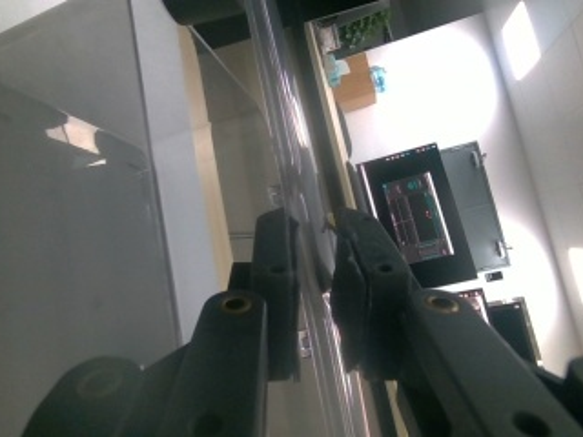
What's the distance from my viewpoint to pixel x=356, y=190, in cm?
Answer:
approximately 169.9 cm
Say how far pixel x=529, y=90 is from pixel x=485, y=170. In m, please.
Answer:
approximately 0.818 m
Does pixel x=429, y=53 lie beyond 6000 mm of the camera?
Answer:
nope
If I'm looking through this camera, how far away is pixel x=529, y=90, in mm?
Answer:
approximately 3731 mm
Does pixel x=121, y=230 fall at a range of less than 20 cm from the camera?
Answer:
nope
